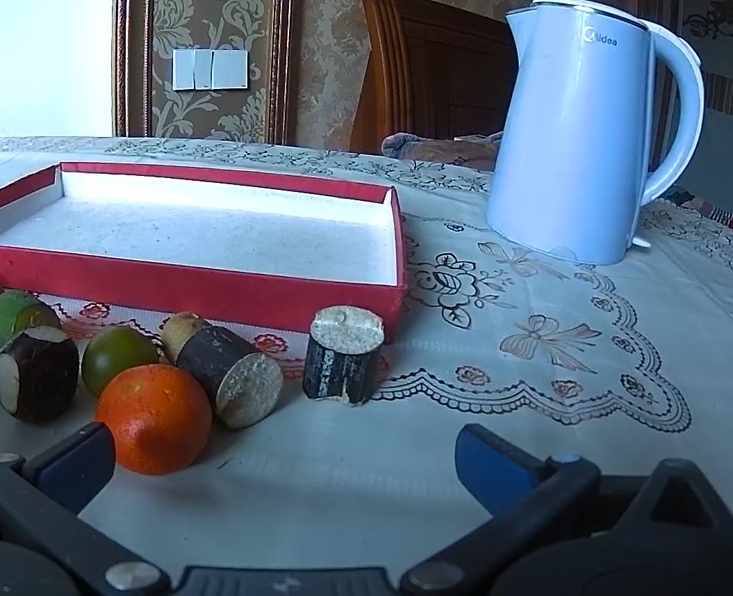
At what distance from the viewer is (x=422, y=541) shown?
6.45 inches

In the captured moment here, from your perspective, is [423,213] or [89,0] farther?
[89,0]

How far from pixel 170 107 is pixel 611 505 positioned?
1.10 meters

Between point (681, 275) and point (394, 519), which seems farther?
point (681, 275)

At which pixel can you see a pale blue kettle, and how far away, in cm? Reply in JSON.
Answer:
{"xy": [582, 135], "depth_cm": 40.9}

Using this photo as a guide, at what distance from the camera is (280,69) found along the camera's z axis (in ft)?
3.65

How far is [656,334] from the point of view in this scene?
0.33 m

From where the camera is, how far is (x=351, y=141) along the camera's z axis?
1.37 meters

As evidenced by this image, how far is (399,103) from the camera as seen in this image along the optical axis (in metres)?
1.27

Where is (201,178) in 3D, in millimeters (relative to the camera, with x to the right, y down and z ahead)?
(-141, -105, 426)

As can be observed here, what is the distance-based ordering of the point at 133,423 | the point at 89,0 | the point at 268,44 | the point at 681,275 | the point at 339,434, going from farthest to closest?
the point at 268,44, the point at 89,0, the point at 681,275, the point at 339,434, the point at 133,423

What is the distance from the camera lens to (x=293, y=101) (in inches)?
47.23

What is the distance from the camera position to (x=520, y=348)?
0.29 m

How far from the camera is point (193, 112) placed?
3.363ft

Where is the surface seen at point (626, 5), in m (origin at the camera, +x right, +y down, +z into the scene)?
(1.428, -1.495, 2.154)

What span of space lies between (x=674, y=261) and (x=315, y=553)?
1.622 ft

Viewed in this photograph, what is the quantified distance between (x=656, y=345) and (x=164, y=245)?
1.162 feet

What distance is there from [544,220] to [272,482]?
13.98 inches
